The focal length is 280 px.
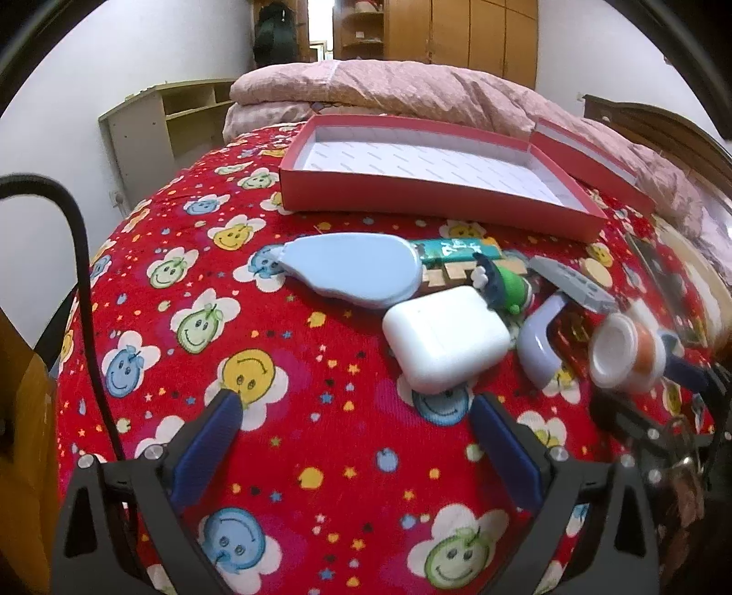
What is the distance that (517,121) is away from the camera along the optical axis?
0.541m

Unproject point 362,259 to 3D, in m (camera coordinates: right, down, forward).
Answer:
(0.004, -0.027, 0.140)

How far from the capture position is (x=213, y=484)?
8.8cm

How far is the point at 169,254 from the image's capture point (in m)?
0.166

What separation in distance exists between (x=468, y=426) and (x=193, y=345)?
136mm

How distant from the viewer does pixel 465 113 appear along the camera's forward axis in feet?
1.906

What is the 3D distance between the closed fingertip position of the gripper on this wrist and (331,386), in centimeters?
1.7

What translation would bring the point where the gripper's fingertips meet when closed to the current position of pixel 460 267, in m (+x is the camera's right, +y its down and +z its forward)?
(0.059, -0.060, 0.015)

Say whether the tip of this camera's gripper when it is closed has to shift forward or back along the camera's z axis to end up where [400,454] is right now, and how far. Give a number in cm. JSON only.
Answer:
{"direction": "back", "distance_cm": 3.2}

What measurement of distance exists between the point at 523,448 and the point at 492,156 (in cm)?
33.6

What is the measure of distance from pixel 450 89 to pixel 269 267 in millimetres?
794

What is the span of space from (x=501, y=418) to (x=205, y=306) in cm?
15.2

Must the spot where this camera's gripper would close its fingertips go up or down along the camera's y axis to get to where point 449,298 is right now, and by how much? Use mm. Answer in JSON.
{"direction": "up", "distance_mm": 41}

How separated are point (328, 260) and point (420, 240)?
0.056 meters

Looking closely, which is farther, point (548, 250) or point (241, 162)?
point (241, 162)

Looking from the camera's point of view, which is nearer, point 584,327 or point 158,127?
point 584,327

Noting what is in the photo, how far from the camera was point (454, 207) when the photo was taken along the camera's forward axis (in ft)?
0.583

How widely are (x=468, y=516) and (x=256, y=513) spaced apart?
81 millimetres

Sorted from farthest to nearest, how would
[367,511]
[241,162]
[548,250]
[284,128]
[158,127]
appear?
[158,127], [284,128], [241,162], [548,250], [367,511]

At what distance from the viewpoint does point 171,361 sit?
4.69 inches

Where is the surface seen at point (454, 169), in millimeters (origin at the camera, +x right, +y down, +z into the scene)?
(102, -146, 246)

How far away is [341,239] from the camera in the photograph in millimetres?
146

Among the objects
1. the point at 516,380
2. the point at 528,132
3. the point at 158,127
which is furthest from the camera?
the point at 158,127

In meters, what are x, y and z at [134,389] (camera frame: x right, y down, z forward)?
(-0.111, 0.039, 0.106)

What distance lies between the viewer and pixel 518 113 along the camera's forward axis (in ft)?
1.785

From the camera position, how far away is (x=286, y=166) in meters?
0.183

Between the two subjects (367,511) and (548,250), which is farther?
(548,250)
